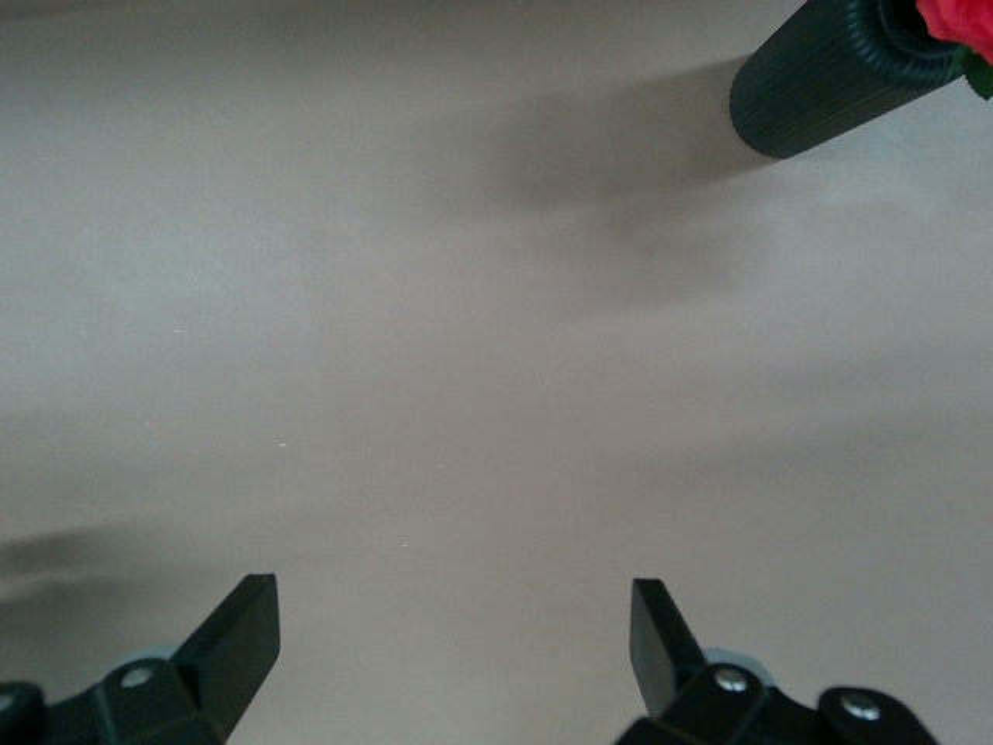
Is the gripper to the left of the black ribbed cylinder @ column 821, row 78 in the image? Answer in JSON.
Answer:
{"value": true}
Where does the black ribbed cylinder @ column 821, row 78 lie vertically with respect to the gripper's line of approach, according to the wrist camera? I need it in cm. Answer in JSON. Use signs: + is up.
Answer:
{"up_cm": 23}
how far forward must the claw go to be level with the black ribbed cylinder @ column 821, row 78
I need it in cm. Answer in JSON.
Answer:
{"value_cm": 26}
